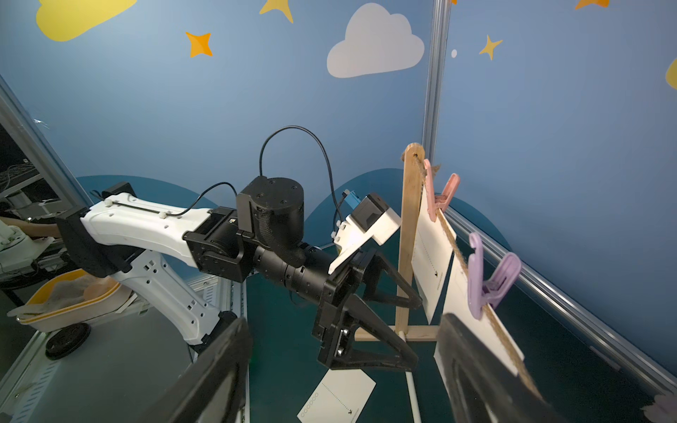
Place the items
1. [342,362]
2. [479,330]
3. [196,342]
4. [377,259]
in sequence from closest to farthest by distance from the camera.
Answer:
[479,330] → [342,362] → [377,259] → [196,342]

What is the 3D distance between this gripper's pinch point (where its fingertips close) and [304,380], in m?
0.56

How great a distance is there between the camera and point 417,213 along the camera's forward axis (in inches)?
15.44

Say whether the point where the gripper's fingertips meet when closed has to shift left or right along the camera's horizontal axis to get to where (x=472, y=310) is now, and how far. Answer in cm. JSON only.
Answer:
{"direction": "right", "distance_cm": 10.4}

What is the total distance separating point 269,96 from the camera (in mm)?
637

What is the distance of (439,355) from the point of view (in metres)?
0.10

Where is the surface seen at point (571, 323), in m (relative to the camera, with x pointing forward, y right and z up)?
(0.529, 0.519, -0.265)

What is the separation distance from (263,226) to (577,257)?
67.4 cm

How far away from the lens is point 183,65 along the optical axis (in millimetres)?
547

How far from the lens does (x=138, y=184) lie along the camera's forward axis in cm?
62.0

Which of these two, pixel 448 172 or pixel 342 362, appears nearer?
pixel 342 362

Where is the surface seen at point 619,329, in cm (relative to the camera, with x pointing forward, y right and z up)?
(48.9, 57.8, -25.6)

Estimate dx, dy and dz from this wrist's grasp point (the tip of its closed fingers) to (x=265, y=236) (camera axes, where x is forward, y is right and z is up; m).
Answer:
(0.161, -0.080, 0.012)

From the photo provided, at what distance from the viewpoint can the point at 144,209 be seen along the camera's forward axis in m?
0.34

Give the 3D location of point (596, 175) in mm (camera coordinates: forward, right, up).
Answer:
(460, 500, 39)

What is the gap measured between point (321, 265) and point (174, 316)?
1.184 feet

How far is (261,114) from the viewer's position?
0.65m

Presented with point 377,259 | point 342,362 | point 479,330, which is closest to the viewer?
point 479,330

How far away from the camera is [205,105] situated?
595mm

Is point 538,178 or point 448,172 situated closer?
point 538,178

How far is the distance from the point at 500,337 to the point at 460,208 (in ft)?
2.39

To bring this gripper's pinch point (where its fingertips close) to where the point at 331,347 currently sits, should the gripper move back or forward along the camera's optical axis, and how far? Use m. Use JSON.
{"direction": "forward", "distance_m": 0.146}

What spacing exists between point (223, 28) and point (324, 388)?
785 mm

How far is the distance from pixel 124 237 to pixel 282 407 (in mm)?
435

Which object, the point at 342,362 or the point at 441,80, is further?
the point at 441,80

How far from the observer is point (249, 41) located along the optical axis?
1.869 feet

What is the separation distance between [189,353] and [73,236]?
40.7 cm
